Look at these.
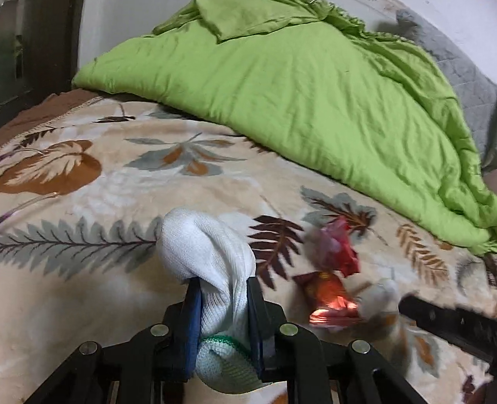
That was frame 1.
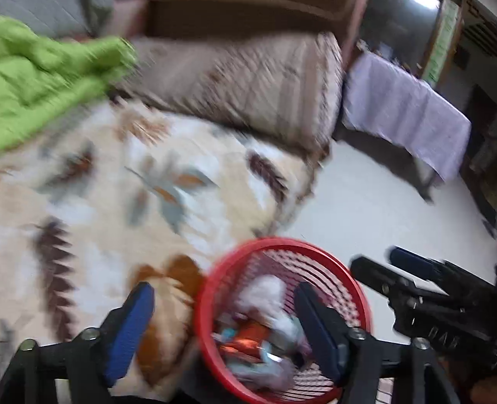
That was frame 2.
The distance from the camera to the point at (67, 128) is forty-one centimetres.
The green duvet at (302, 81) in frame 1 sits forty-one centimetres from the camera.
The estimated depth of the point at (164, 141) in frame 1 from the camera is thirty-two centimetres.
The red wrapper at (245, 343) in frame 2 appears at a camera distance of twenty-three centimetres.
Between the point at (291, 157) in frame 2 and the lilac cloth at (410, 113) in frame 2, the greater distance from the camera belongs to the lilac cloth at (410, 113) in frame 2.
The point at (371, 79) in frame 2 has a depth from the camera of one hundred thirty-four centimetres.
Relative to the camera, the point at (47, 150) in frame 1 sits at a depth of twenty-three centimetres.
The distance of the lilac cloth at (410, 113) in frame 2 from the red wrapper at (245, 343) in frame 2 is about one hundred seventy-eight centimetres.
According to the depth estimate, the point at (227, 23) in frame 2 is fifty-nine centimetres from the camera.
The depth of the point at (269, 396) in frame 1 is twelve centimetres.
